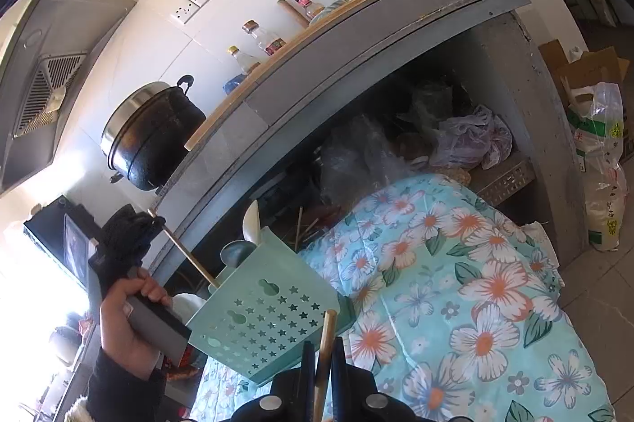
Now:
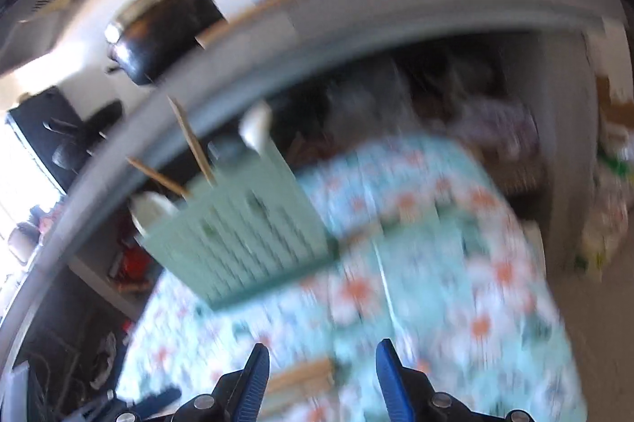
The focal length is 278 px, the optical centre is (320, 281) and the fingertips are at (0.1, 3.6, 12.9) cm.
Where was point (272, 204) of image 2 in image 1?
[284, 285]
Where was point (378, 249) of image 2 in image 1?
[384, 299]
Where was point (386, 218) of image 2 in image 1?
[386, 268]
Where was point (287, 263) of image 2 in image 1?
[310, 331]
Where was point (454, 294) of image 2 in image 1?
[456, 320]
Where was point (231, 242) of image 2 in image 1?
[257, 323]
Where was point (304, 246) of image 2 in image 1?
[321, 314]
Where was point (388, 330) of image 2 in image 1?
[403, 369]
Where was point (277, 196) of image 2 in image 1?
[287, 278]
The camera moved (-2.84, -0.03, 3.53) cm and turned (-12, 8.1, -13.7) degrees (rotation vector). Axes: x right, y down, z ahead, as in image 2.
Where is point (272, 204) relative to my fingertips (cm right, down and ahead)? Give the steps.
In image 1: (284, 285)
Lens distortion: small
With the camera's turn undone = (284, 285) rotated by (12, -8.1, 13.7) degrees = (249, 212)
Parallax in x = 249 - 272 = -23 px
Pixels from centre = 249 - 320 = -71 px
Depth = (focal length × move right - pixels from centre × move ahead) / parallax = (278 × (-2.84) - (-71) × 3.53) / (-23) = (-789.52 - (-250.63)) / (-23) = -538.89 / (-23) = 23.4 cm
Right of the camera ≈ -4.2 cm
Down from the camera ≈ -6.8 cm
Offset = (right, down, depth) - fingertips = (-4.2, -6.8, 23.4) - (0.1, 3.6, 12.9) = (-4.3, -10.4, 10.5) cm
If I closed now, would that point be between the fingertips? no
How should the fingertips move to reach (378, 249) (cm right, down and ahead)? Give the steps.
In image 1: (384, 299)
Lens distortion: small
With the camera's turn undone = (384, 299) rotated by (12, -8.1, 13.7) degrees = (345, 251)
Parallax in x = 345 - 378 = -33 px
Pixels from centre = 345 - 320 = 25 px
Depth = (focal length × move right - pixels from centre × move ahead) / parallax = (278 × (-2.84) - 25 × 3.53) / (-33) = (-789.52 - 88.25) / (-33) = -877.77 / (-33) = 26.6 cm
Right of the camera = (x - centre x) × depth / focal length = (378 - 320) × 26.6 / 278 = 5.5 cm
Down from the camera = (y - centre y) × depth / focal length = (249 - 281) × 26.6 / 278 = -3.1 cm
Offset = (right, down, depth) - fingertips = (5.5, -3.1, 26.6) - (0.1, 3.6, 12.9) = (5.4, -6.7, 13.7) cm
If I closed now, would that point be between the fingertips? no
